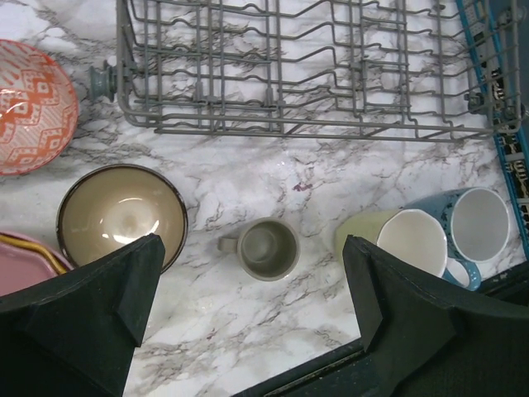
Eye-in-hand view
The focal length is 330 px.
Compared with the fingertips, the orange-patterned bowl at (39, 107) sits off to the side by 22.3 cm left.
Ignoring sideways offset, the dish rack at (340, 69) is ahead of the fingertips along the gripper's axis by 32.6 cm.
Taken left-right from the claw, the dish rack at (340, 69) is located 10.4 cm right.
The forward distance from the fingertips along the gripper's axis to the grey-beige mug is 12.5 cm.
Ignoring sideways offset, the orange-patterned bowl is ahead of the fingertips along the gripper's axis by 20.0 cm.
